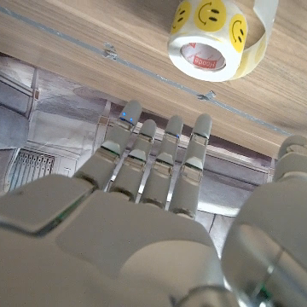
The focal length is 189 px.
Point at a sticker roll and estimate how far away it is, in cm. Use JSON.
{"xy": [218, 38], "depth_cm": 14.0}
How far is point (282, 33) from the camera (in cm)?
15.7
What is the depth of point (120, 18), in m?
0.20
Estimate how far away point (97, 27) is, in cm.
23.4
